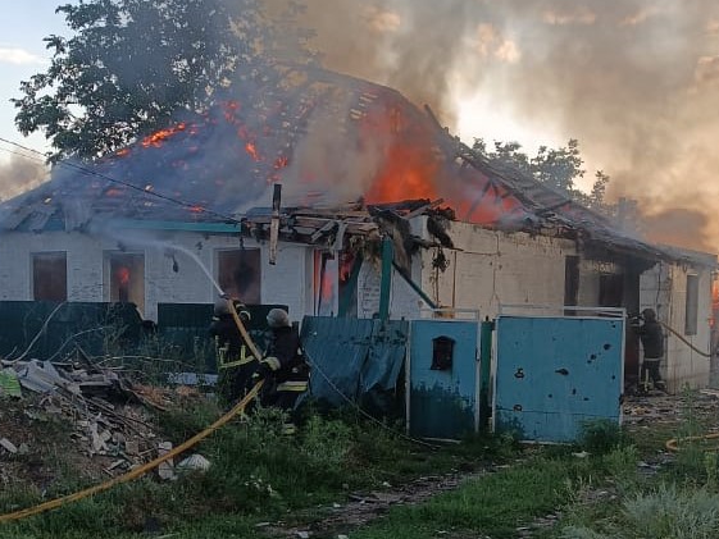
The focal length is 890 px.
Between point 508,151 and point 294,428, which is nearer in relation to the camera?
point 294,428

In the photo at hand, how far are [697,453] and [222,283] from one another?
906cm

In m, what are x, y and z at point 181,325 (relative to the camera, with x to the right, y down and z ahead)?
(-2.71, 0.86, 13.39)

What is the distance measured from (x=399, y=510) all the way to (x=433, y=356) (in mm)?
4254

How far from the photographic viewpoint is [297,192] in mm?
17702

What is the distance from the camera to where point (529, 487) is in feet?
28.0

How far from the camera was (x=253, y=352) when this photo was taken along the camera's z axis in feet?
35.2

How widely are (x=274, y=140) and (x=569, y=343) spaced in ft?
32.3

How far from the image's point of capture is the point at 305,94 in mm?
20552

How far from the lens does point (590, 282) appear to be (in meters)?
20.9

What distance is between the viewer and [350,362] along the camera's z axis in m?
12.1

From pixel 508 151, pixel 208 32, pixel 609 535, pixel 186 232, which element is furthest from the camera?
pixel 508 151

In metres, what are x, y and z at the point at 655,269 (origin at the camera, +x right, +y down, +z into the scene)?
(6.78, 0.01, 20.54)

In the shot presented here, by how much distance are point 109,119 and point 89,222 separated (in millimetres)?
7458

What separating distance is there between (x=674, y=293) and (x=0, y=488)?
1715 centimetres

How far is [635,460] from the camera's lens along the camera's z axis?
30.6 feet

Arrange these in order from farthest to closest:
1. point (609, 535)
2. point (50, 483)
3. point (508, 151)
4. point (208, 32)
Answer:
1. point (508, 151)
2. point (208, 32)
3. point (50, 483)
4. point (609, 535)

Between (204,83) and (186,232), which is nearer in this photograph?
(186,232)

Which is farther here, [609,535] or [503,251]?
[503,251]

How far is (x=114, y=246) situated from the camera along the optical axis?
1684 cm

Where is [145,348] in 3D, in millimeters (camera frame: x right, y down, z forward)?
(-2919, 1083, 11995)

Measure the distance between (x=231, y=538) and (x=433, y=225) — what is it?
8.68 meters

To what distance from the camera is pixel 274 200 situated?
14191mm
